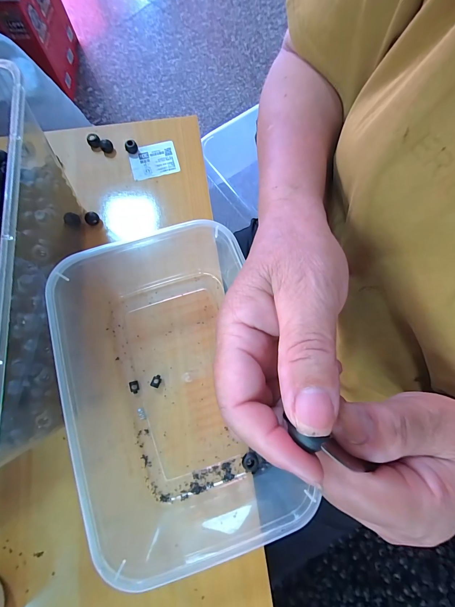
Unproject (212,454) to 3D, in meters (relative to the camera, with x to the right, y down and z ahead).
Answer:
(-0.015, 0.147, 0.276)

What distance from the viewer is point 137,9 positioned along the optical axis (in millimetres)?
1171

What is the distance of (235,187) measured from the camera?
2.143 feet

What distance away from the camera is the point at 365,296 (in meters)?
0.214

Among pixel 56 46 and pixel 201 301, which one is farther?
pixel 56 46

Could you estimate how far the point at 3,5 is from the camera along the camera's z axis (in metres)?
0.784

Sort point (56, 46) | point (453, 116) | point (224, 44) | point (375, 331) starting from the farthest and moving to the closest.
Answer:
point (224, 44) → point (56, 46) → point (375, 331) → point (453, 116)

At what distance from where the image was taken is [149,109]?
3.342ft

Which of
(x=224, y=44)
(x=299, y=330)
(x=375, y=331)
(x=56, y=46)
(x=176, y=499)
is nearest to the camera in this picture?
(x=299, y=330)

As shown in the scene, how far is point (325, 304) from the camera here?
114 millimetres

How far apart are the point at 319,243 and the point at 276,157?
94 millimetres

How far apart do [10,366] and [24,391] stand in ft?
0.075

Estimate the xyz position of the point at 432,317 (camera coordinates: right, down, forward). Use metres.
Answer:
(0.124, 0.008, 0.172)

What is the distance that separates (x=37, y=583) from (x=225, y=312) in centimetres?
31.9

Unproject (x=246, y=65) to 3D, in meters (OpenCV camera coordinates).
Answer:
(0.070, -0.886, 1.060)

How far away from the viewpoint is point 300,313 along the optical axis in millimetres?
114

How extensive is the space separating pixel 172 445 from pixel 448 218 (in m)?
0.280

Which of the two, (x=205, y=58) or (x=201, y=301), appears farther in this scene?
(x=205, y=58)

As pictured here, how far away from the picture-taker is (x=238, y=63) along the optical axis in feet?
3.490

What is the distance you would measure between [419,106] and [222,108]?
106.4cm

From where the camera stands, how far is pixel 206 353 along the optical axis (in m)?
0.301

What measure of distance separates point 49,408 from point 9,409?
0.027m

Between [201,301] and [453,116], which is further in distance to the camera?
[201,301]
